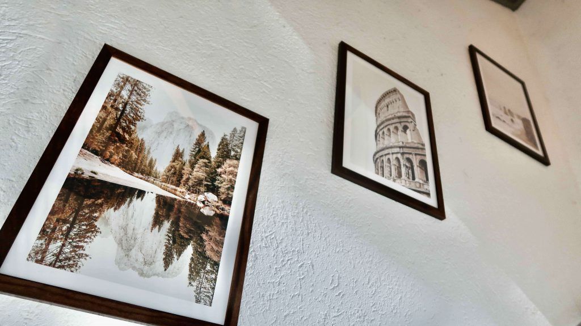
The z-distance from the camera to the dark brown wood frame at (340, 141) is 110 cm.
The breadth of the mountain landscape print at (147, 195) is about 26 cm.
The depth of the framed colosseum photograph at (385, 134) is 120 cm.
